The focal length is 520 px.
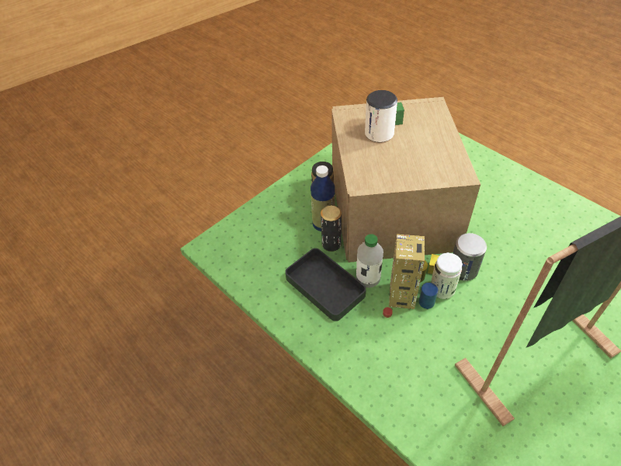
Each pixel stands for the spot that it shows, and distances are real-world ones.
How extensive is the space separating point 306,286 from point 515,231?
1.964 ft

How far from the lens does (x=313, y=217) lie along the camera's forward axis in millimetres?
1448

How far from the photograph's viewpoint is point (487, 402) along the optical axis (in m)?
1.12

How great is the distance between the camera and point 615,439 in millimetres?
1074

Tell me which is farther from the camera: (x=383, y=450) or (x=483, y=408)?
(x=383, y=450)

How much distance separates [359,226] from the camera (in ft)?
4.21

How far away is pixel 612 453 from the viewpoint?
41.64 inches

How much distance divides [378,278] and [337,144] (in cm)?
36.1

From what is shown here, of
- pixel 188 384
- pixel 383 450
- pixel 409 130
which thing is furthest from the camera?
pixel 188 384

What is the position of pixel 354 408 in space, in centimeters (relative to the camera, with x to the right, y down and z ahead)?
(9.6, 38.2, 113.9)

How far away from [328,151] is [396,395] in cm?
82.6

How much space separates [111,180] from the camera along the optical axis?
2.66 metres

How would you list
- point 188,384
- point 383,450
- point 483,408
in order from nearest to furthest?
point 483,408
point 383,450
point 188,384

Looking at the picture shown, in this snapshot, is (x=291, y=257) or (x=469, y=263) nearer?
(x=469, y=263)

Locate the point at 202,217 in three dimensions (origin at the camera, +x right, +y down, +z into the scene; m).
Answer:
(-0.513, -0.075, 2.474)

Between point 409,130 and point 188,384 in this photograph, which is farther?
point 188,384

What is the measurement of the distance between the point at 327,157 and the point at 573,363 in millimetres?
901

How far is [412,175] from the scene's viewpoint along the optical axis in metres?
1.24

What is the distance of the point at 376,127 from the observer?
1.28m

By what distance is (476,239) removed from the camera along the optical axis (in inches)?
50.64

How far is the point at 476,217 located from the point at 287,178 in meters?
0.57

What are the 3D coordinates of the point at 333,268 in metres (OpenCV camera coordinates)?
(0.061, 0.093, 1.379)

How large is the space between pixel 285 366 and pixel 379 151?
100.8 centimetres
